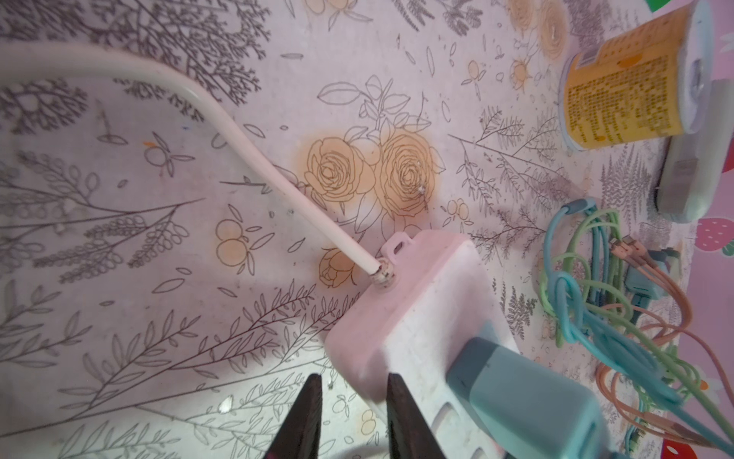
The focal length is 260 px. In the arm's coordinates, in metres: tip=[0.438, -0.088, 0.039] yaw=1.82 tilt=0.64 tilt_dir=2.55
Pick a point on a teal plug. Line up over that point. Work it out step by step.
Teal plug: at (528, 397)
Going straight down, the gripper lands at: (353, 389)
Gap right in the picture ~ 0.052 m
Gap up in the picture ~ -0.001 m
Picture right, in the arm's axes = (cos(yaw), sin(yaw)) = (cos(1.82), sin(1.82)) = (-0.247, 0.969)
Picture up, in the arm's axes = (-sin(yaw), cos(yaw)) = (-0.969, -0.247)
Move = gap right * picture right + gap up * picture up = 0.052 * (-0.247, 0.969) + (-0.001) * (-0.969, -0.247) = (-0.012, 0.051) m
Target = tip + move = (0.438, -0.088) + (-0.012, 0.051) = (0.426, -0.037) m
Distance to move = sqrt((-0.012)**2 + 0.051**2) = 0.052 m
Lined up to begin with (within 0.02 m)? 0.052 >= 0.02, so no
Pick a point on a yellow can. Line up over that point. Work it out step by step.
Yellow can: at (623, 91)
Going straight down, the gripper lands at: (353, 389)
Gap right in the picture ~ 0.198 m
Gap up in the picture ~ 0.139 m
Picture right, in the arm's axes = (cos(yaw), sin(yaw)) = (cos(1.82), sin(1.82)) = (-0.247, 0.969)
Picture up, in the arm's axes = (-sin(yaw), cos(yaw)) = (-0.969, -0.247)
Move = gap right * picture right + gap up * picture up = 0.198 * (-0.247, 0.969) + 0.139 * (-0.969, -0.247) = (-0.184, 0.158) m
Target = tip + move = (0.438, -0.088) + (-0.184, 0.158) = (0.254, 0.070) m
Distance to move = sqrt((-0.184)**2 + 0.158**2) = 0.243 m
Lined up to begin with (within 0.02 m)? 0.243 >= 0.02, so no
